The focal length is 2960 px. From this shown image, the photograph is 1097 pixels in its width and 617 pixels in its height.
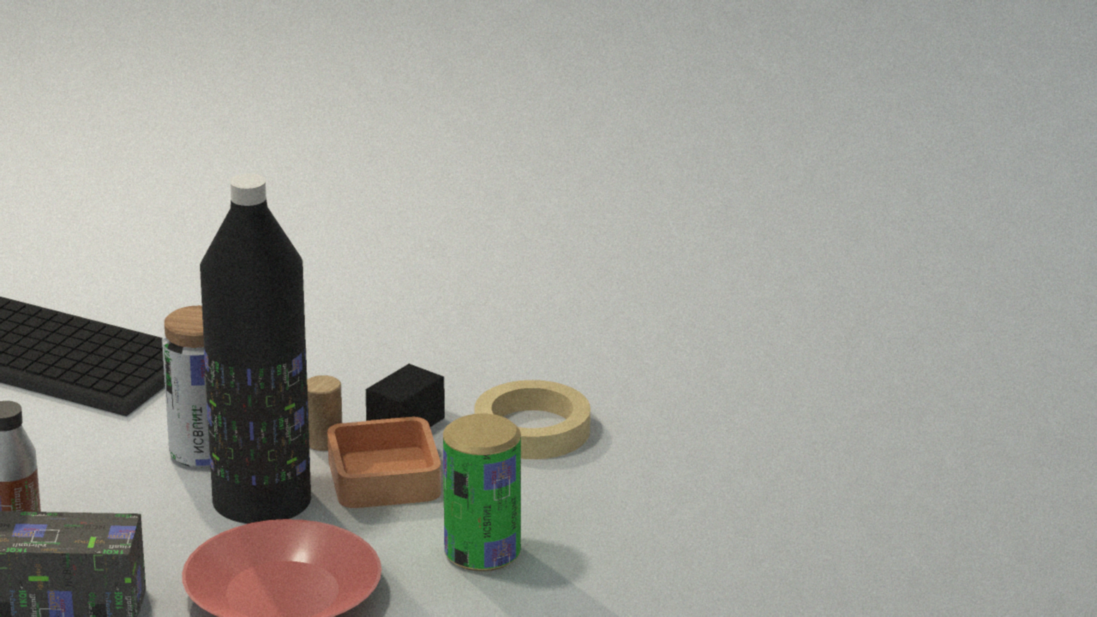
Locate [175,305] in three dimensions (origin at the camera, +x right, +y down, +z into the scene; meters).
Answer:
(-0.374, -0.003, 2.963)

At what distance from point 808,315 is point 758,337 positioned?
0.232ft

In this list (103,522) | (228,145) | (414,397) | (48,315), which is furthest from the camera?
(228,145)

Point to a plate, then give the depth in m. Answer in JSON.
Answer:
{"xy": [281, 571], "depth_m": 2.517}

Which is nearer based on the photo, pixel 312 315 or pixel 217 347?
pixel 217 347

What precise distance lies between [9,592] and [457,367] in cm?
58.2

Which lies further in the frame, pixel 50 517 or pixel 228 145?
pixel 228 145

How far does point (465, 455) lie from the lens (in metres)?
2.472

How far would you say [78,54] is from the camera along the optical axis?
3.545 meters

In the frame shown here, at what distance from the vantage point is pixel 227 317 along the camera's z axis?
2.502 metres

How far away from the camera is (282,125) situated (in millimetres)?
3361

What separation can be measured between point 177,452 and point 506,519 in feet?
1.132

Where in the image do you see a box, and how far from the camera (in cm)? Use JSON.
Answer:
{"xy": [407, 396], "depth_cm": 270.5}

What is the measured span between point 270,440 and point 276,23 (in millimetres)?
1180

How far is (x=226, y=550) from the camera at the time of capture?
252.4 centimetres

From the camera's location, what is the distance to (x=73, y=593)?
2423 mm

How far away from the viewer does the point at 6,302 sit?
293.0 centimetres

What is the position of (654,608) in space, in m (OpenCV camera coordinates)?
(0.089, 0.251, 2.477)

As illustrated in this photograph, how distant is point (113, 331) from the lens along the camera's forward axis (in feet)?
9.437
